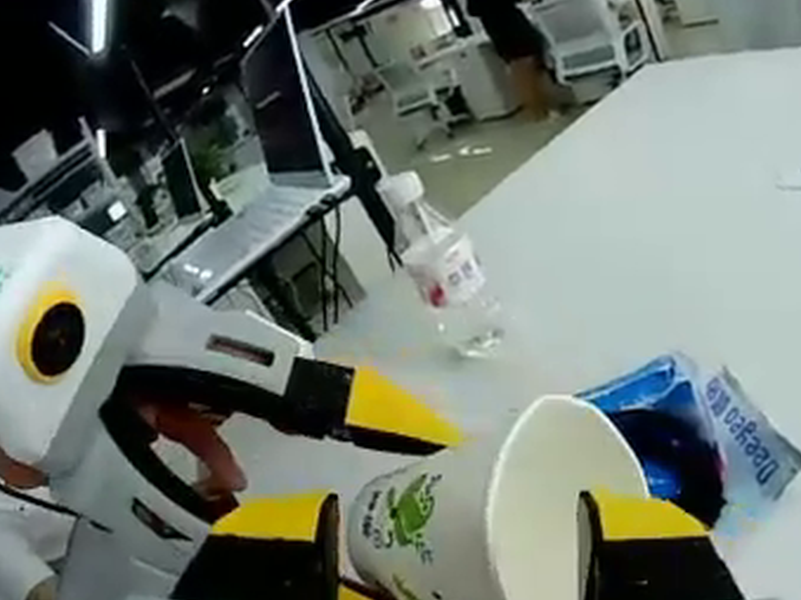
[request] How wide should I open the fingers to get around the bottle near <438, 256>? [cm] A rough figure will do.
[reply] 6 centimetres.
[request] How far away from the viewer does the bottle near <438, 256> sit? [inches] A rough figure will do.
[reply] 16 inches.
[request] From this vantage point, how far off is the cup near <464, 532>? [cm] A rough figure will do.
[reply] 10 centimetres.
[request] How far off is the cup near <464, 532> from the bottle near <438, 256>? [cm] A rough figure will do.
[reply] 31 centimetres.
